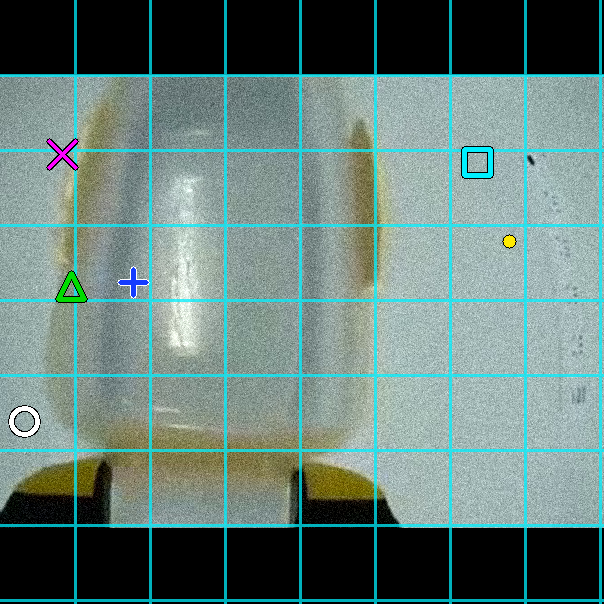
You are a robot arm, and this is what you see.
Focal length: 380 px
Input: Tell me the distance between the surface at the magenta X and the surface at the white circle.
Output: around 15.8 cm
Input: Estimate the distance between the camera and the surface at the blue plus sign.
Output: around 15.4 cm
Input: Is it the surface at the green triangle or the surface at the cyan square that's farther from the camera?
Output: the surface at the cyan square
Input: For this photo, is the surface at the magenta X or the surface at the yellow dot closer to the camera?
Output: the surface at the magenta X
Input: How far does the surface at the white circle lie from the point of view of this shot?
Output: around 14.9 cm
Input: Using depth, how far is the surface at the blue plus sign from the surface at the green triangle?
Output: around 4.7 cm
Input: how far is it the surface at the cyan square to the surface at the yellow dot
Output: around 6.6 cm
